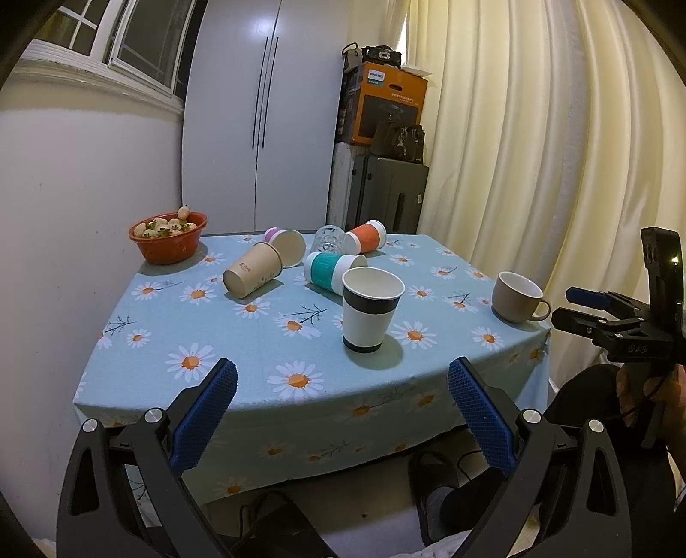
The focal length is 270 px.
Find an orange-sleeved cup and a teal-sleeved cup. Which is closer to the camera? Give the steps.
Orange-sleeved cup: at (365, 239), depth: about 58.1 cm
Teal-sleeved cup: at (325, 268), depth: about 42.1 cm
Depths: 42.1 < 58.1
Answer: teal-sleeved cup
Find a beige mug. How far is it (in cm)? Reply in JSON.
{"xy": [515, 299], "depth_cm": 39.8}
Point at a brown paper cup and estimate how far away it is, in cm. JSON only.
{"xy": [258, 266], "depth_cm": 40.1}
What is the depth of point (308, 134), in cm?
150.2
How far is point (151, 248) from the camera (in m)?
0.412
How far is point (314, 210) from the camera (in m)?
1.794
